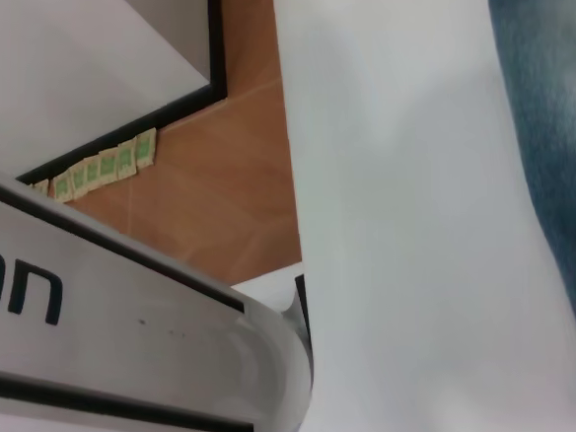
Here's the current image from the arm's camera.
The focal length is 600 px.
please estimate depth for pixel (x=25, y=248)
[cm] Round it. About 47 cm.
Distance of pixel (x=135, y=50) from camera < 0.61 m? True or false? False.
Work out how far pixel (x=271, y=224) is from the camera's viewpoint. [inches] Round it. About 52 in.
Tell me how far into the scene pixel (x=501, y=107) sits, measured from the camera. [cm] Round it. About 30 cm.
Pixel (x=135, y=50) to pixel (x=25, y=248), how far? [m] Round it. About 1.07 m.
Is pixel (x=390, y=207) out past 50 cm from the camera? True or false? False.
